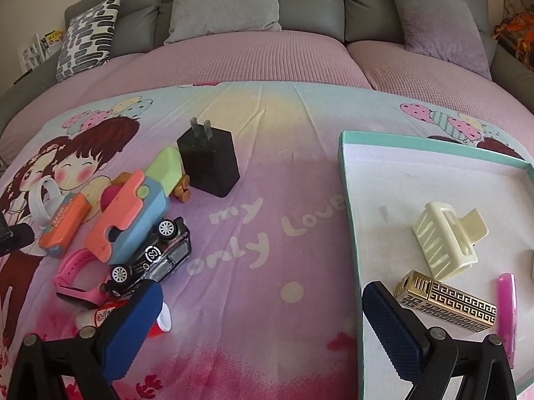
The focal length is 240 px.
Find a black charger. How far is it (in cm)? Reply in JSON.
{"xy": [209, 162], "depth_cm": 17.4}
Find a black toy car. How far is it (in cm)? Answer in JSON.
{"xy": [150, 255], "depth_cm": 13.8}
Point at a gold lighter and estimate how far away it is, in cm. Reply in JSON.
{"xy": [446, 300], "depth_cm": 10.4}
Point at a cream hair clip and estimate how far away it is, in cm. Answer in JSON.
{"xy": [446, 241], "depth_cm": 11.7}
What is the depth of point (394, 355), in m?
0.070
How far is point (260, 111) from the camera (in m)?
0.271
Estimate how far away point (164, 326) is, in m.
0.127
